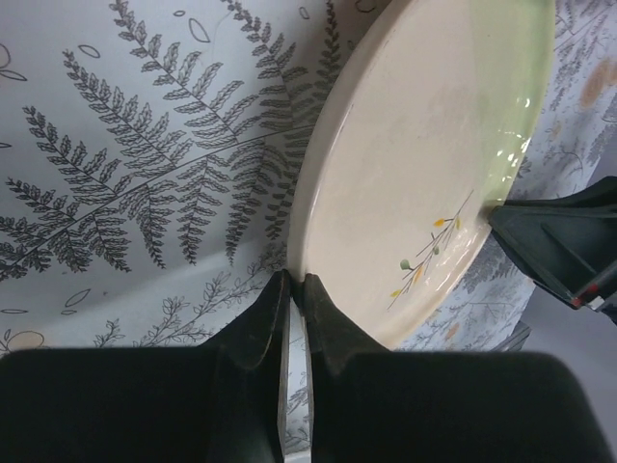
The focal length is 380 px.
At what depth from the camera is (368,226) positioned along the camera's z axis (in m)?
0.188

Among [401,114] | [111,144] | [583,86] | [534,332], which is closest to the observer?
[111,144]

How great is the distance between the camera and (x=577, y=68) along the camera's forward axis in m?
0.275

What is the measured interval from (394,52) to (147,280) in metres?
0.132

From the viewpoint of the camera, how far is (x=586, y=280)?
25.6 centimetres

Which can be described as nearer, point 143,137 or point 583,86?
point 143,137

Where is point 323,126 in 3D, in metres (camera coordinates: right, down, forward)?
(0.008, -0.037, 0.131)

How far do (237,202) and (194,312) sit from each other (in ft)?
0.176

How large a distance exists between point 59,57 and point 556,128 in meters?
0.341

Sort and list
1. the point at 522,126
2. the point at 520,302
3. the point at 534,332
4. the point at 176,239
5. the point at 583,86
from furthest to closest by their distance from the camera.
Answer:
the point at 534,332 → the point at 520,302 → the point at 583,86 → the point at 522,126 → the point at 176,239

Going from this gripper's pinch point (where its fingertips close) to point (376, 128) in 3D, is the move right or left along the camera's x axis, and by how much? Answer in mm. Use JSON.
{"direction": "right", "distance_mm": 34}

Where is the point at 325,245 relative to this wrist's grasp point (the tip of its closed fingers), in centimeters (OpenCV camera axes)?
(1.2, -1.3, 2.1)

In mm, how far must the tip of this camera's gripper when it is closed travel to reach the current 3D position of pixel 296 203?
31

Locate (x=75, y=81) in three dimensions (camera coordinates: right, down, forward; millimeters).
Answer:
(-62, -42, 102)

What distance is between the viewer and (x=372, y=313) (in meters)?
0.228

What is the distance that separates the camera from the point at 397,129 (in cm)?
17.0

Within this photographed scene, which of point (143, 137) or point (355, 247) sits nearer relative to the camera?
point (143, 137)

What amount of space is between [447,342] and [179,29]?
1.240 feet

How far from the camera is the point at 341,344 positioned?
0.079 meters

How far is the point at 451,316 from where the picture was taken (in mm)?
360

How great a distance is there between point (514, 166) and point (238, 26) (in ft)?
0.730

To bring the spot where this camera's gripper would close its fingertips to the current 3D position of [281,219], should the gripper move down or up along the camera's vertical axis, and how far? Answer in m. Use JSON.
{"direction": "up", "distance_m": 0.025}

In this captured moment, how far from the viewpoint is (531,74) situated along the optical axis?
0.724 feet

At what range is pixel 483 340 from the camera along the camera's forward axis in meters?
0.471

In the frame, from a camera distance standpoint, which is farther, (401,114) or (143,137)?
(401,114)

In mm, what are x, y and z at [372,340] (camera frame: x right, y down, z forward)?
(16, 24, 85)

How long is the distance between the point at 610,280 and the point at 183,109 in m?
0.293
